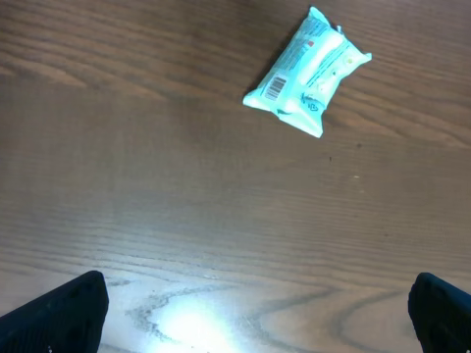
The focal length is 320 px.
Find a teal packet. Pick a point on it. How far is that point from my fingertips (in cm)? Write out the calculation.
Where the fingertips would meet: at (253, 290), depth ≈ 9.5 cm
Teal packet: at (308, 71), depth ≈ 31.8 cm
Ahead = object depth - fingertip depth = 31.8 - 9.5 = 22.3 cm
Right of the fingertips ≈ 5.3 cm
Down from the fingertips ≈ -14.0 cm
Distance = √(ahead² + right² + down²) = √(22.3² + 5.3² + (-14.0)²) = 26.9 cm
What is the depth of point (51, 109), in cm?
29.7
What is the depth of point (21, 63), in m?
0.292
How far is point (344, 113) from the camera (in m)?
0.360
